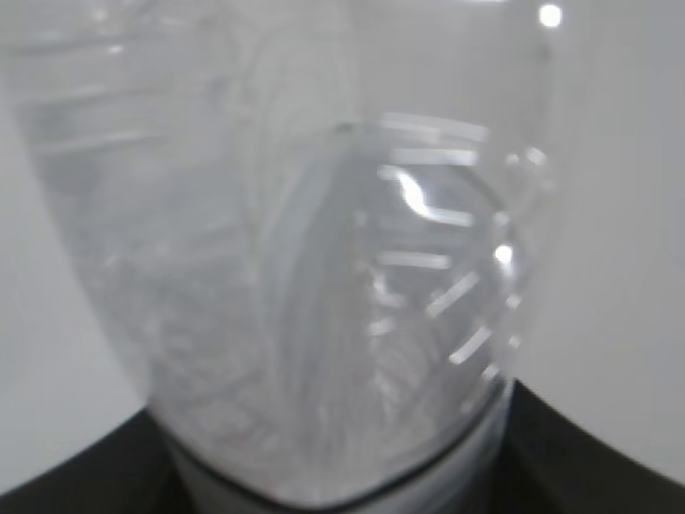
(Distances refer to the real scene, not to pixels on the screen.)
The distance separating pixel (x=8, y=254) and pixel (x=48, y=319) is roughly 5cm.
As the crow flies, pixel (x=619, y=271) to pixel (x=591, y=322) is 3cm.
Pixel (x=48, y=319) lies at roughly 33cm from the camera.
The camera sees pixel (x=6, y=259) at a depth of 30cm.
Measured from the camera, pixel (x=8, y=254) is 30cm away.
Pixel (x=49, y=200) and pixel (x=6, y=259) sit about 5cm from each other.
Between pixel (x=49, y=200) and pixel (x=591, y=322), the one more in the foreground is pixel (x=591, y=322).
